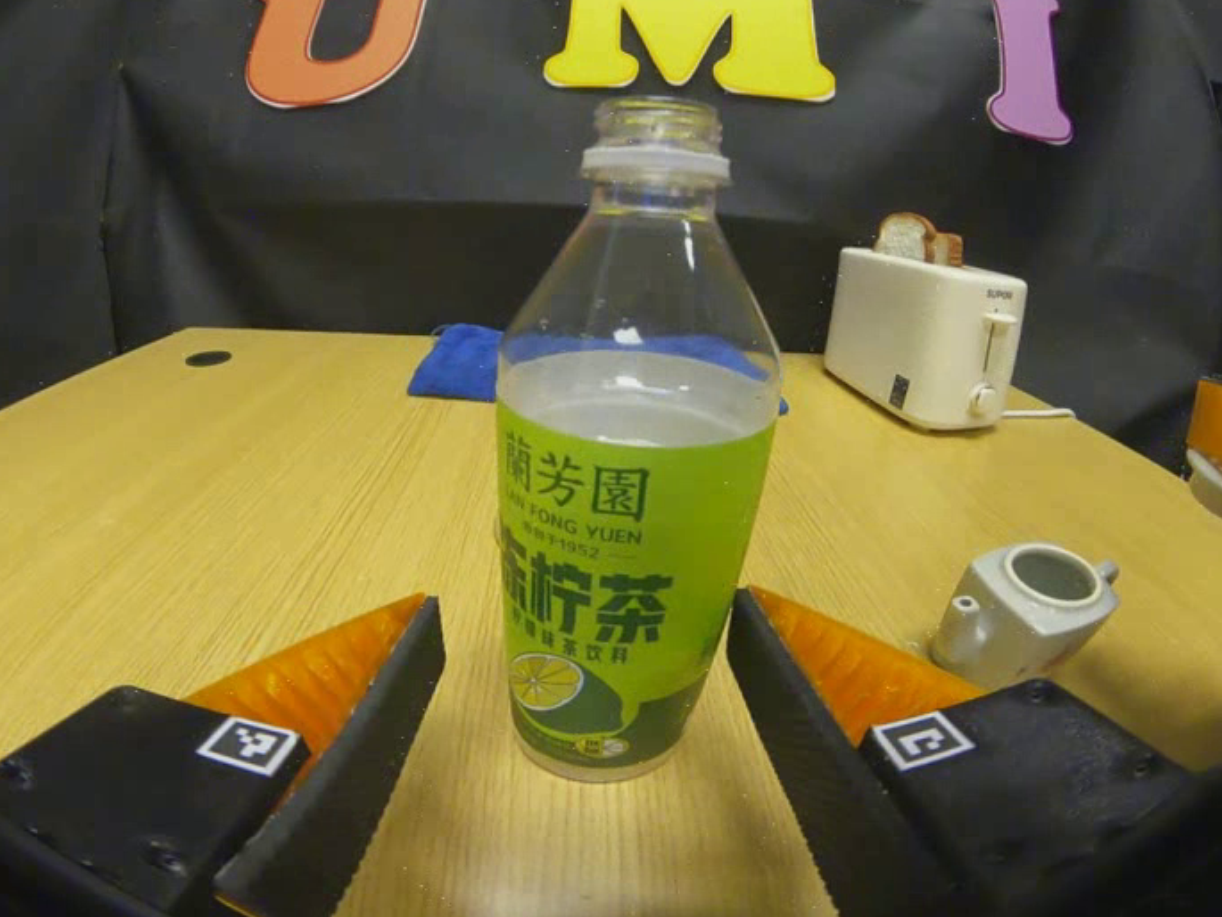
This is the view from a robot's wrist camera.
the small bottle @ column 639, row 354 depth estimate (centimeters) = 9.9
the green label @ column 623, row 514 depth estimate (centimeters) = 10.1
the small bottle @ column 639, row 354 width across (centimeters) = 5.2
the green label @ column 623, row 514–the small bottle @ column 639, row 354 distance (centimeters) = 3.3
